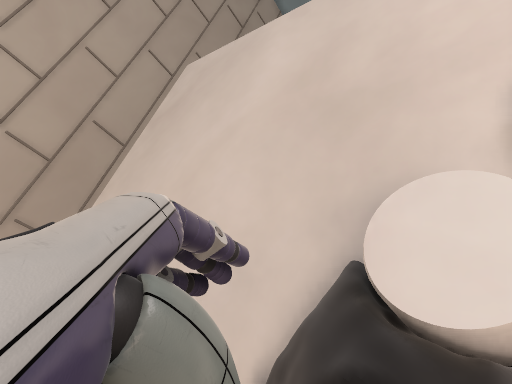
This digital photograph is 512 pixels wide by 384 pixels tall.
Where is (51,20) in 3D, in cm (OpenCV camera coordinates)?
(-66.1, -55.4, 103.7)

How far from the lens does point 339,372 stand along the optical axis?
0.605 feet

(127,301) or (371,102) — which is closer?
(127,301)

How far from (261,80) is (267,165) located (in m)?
0.287

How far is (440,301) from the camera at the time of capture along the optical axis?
0.187 meters

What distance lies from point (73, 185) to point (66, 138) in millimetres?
155

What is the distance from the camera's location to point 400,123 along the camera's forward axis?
402 mm

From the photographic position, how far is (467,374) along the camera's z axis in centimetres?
18.1

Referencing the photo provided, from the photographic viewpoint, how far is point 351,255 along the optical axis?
335mm

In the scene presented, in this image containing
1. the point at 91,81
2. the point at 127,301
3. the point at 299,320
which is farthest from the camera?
the point at 91,81

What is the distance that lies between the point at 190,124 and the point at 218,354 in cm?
76.8

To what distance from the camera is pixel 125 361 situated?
0.232 feet

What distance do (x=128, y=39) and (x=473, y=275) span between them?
1377 millimetres

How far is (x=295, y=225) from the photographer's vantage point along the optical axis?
0.404 meters

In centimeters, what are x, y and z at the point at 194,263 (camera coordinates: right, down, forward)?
(-3.6, 4.1, 18.6)

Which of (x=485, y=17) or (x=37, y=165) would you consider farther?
(x=37, y=165)

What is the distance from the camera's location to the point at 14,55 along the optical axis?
3.118ft

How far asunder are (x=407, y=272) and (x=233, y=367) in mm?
157

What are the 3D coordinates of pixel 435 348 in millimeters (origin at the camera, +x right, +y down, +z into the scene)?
(109, 95, 194)

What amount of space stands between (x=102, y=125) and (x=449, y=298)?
1.196 m

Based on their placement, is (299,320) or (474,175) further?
(299,320)

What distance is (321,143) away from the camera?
0.468 m

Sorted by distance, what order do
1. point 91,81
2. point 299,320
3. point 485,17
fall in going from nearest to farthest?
point 299,320
point 485,17
point 91,81
